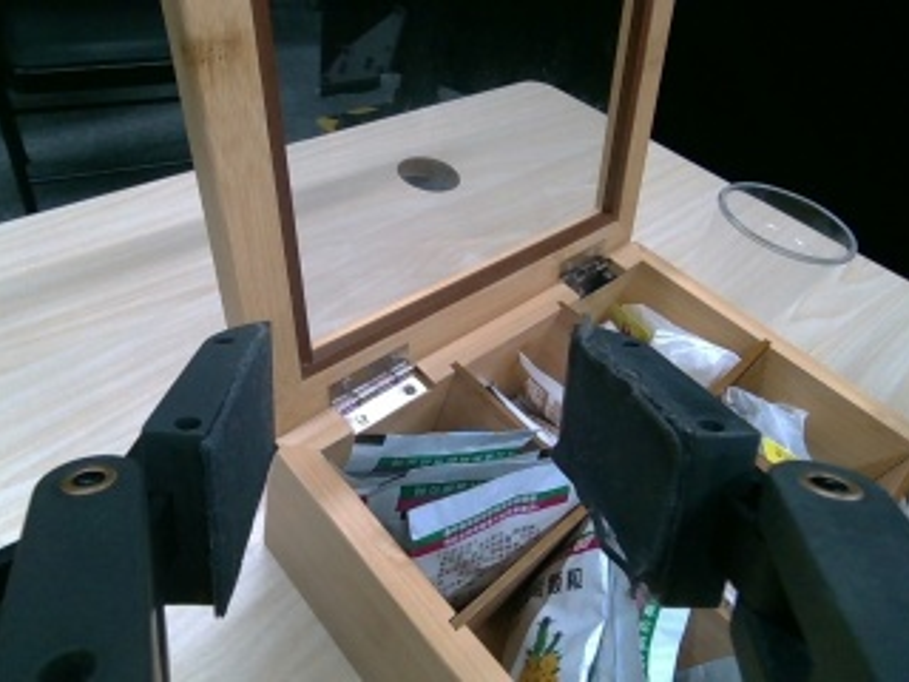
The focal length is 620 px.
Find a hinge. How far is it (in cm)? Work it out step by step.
Pixel: (384, 385)
Endpoints: (364, 369), (390, 413)
Span in pixels = √((390 - 364)² + (413 - 369)²) = 51 px
Physical span ≈ 1.9 cm
Distance from the camera = focal length × physical span / span in pixels = 620 × 1.9 / 51 = 23.1 cm
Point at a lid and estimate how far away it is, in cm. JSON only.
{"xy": [393, 228], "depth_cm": 21.9}
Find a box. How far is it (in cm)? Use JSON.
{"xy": [504, 166], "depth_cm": 24.7}
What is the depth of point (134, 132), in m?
1.600
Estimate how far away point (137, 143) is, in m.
1.560
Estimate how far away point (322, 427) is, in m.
0.213
